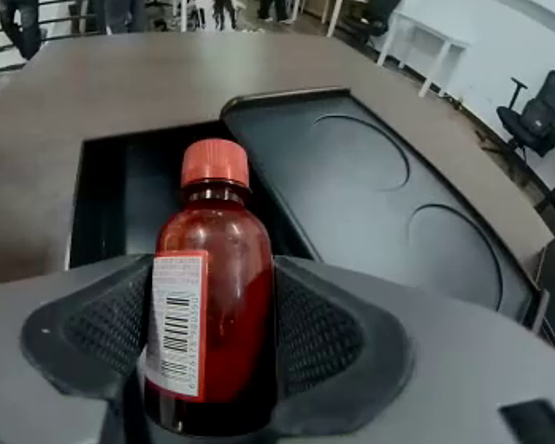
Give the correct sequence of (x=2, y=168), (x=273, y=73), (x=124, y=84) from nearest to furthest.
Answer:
(x=2, y=168) < (x=124, y=84) < (x=273, y=73)

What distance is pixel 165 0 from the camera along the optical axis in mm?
2685

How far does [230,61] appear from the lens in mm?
389

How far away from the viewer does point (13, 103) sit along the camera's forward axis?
19.3 cm

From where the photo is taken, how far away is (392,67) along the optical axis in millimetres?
2925

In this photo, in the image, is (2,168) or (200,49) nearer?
(2,168)

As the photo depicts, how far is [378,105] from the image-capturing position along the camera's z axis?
40.3 centimetres

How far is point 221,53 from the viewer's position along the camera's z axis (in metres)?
0.401

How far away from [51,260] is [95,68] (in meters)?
0.362

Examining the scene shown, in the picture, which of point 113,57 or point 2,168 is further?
point 113,57

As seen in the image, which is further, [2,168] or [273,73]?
[273,73]

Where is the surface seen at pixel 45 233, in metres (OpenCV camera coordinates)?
(-0.194, 0.026, 0.153)

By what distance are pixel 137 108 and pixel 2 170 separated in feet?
0.624

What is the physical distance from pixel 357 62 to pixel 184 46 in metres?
0.431

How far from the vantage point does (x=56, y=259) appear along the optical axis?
0.149 meters

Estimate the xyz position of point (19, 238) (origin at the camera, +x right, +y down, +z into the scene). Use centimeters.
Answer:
(-21.5, 3.5, 14.1)

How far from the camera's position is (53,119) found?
207 mm

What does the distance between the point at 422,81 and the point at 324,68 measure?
3492 millimetres

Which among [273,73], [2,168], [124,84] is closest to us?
[2,168]

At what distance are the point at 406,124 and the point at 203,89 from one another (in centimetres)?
35.4

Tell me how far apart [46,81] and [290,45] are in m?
0.559

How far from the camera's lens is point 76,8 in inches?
65.96

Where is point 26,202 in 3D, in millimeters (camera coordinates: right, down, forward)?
(-234, 1, 155)
